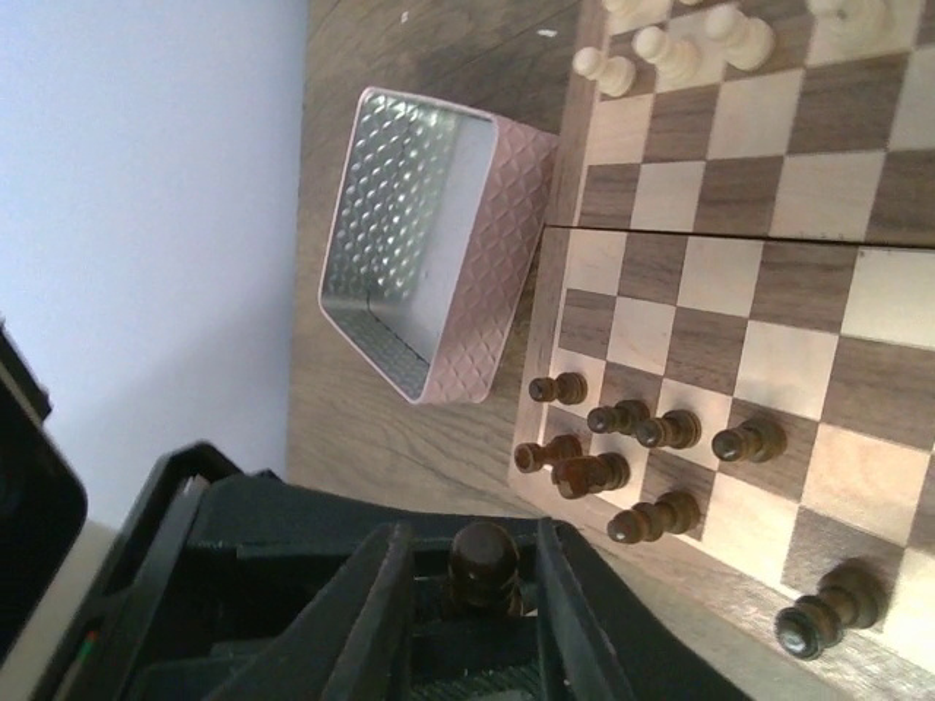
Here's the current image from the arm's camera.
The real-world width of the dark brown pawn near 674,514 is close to 13 millimeters.
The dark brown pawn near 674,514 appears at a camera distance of 219 millimeters.
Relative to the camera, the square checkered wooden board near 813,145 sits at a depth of 192 millimeters.
